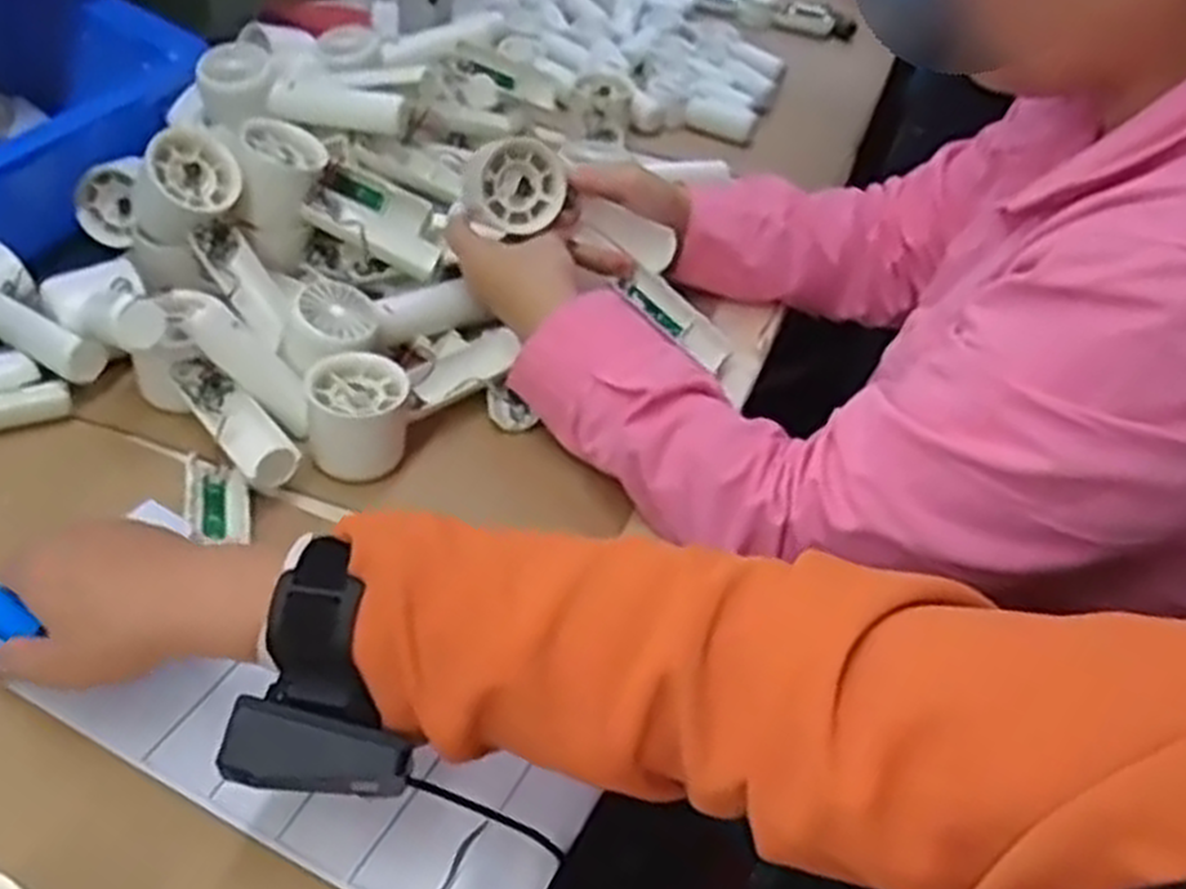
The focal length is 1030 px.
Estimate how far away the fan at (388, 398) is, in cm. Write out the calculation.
Edges: (304, 383), (520, 347)
Physical size ≈ 13.3 cm
Size in pixels = √((520 - 304)² + (383 - 347)²) = 219 px
Distance = focal length · physical size / size in pixels = 1030 · 13.3 / 219 = 62.6 cm
